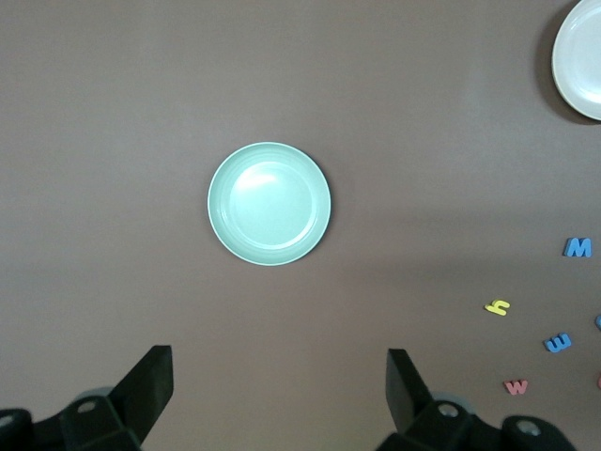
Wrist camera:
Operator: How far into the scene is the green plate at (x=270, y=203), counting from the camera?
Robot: 60.8 centimetres
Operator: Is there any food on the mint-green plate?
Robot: No, the mint-green plate is empty.
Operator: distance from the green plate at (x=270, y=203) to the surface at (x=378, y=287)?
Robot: 23.3 centimetres
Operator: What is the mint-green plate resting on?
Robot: A plain grey-brown surface
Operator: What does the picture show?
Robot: Two black gripper fingers reach over a grey-brown surface holding a mint-green plate, a white plate and some small colourful letters.
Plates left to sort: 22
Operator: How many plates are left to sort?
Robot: 22 plates
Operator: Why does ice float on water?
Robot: Ice floats because it is less dense than liquid water.
